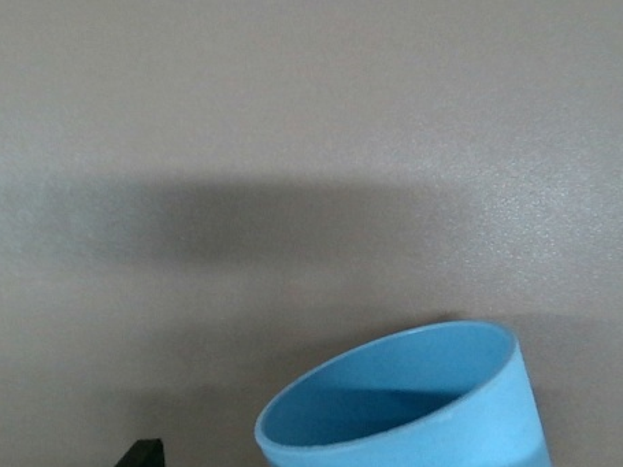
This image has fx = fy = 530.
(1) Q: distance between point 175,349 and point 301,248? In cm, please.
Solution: about 6.0 cm
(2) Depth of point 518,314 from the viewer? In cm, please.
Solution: about 17.9 cm
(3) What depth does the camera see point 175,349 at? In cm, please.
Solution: about 19.8 cm
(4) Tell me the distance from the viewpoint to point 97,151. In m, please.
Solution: about 0.201 m
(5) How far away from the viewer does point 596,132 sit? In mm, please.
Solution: about 174 mm
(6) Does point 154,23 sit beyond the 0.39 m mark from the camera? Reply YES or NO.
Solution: NO
